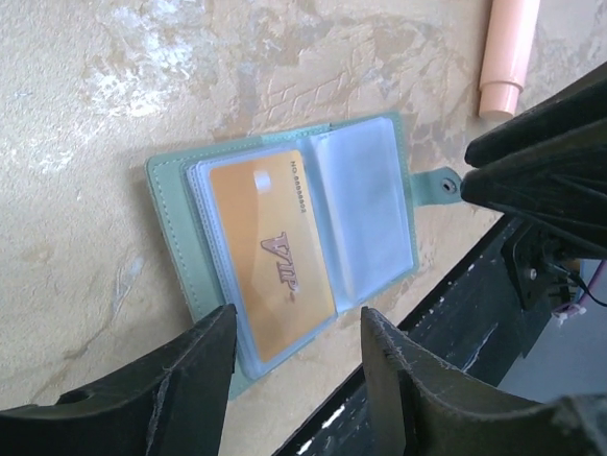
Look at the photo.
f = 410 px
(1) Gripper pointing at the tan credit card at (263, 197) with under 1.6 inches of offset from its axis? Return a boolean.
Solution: true
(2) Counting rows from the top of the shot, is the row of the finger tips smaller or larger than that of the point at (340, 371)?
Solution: smaller
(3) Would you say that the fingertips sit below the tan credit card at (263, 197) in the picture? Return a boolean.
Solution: true
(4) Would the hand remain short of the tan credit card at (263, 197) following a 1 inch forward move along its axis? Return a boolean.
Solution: true
